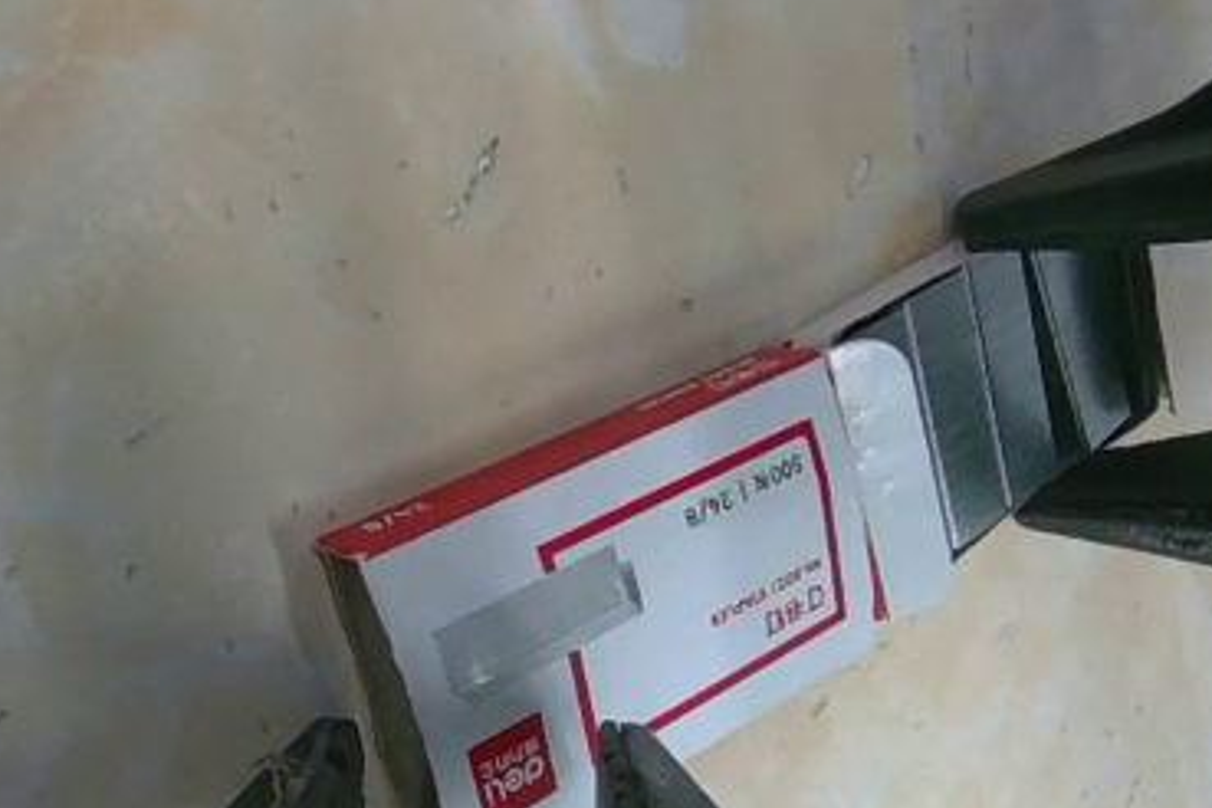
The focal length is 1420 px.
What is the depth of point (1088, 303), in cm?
20.2
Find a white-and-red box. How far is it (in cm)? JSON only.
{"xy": [625, 583], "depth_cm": 15.7}
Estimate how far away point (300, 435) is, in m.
0.15
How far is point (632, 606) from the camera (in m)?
0.16
